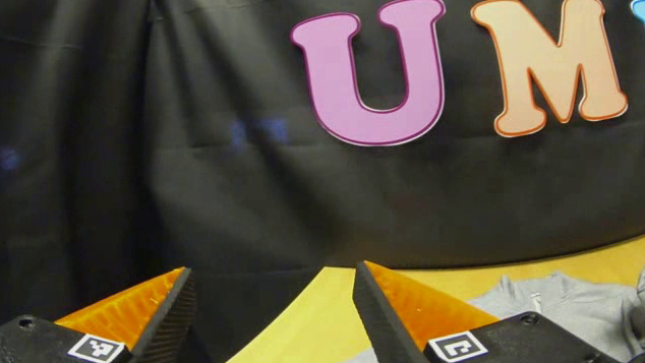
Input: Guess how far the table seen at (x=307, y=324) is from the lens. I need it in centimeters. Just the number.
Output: 52.5
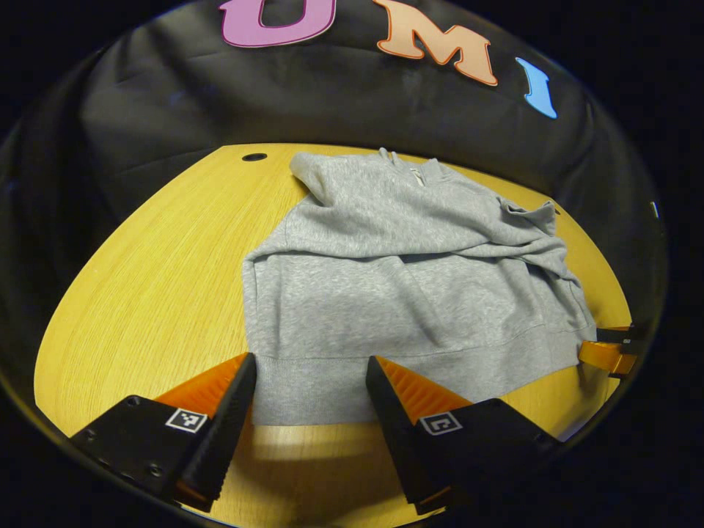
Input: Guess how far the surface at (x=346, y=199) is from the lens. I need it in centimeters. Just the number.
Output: 20.8
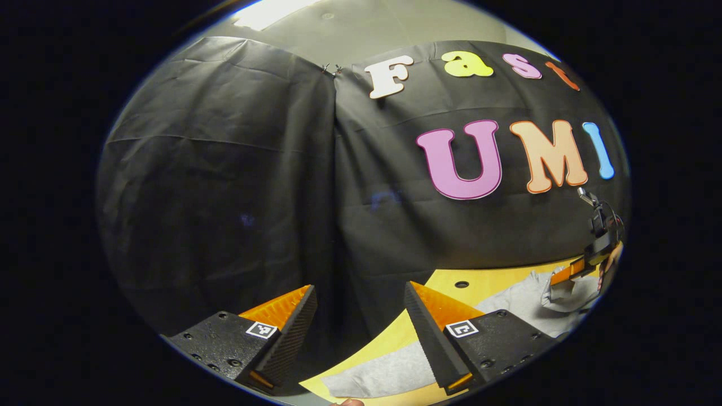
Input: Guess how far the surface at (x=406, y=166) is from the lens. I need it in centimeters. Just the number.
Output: 68.3
